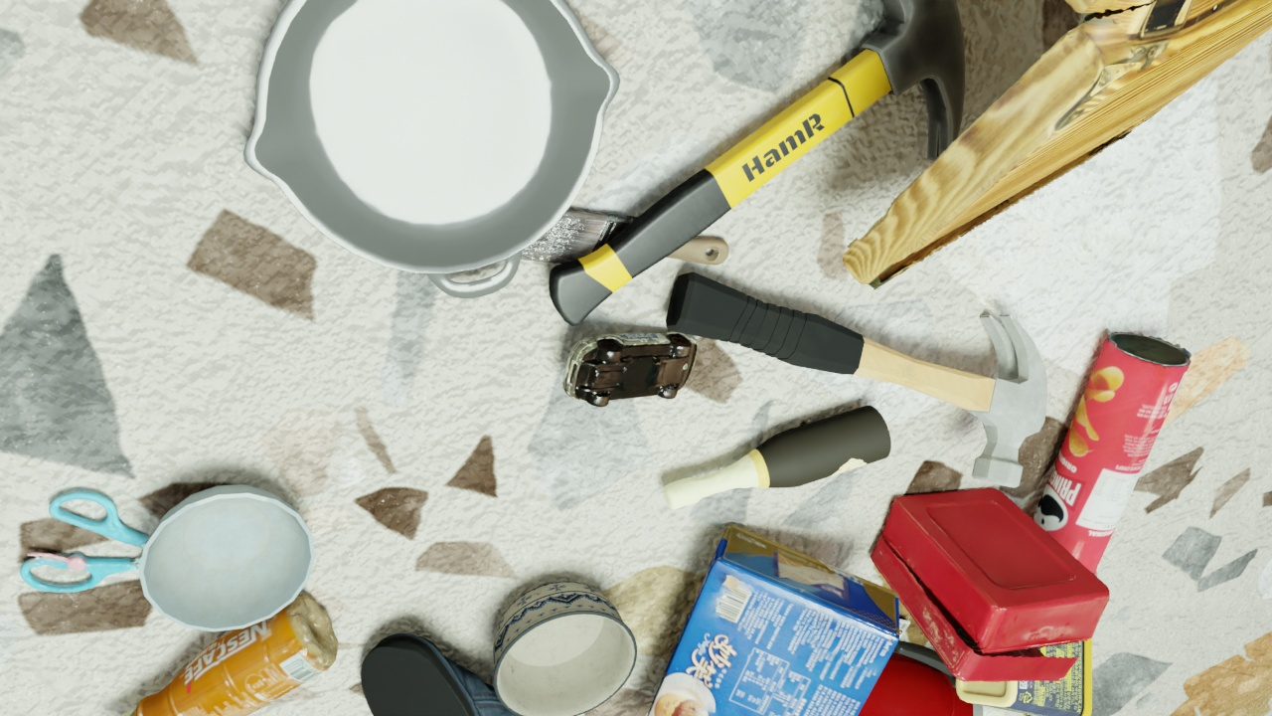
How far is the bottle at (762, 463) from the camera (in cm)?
72.7
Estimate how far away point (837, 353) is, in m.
0.670
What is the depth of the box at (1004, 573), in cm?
78.8
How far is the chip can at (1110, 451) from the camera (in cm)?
82.6
